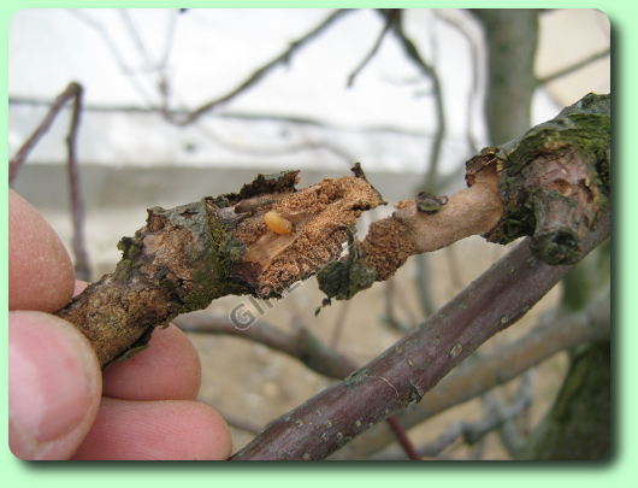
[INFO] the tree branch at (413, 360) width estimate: 0.014 metres
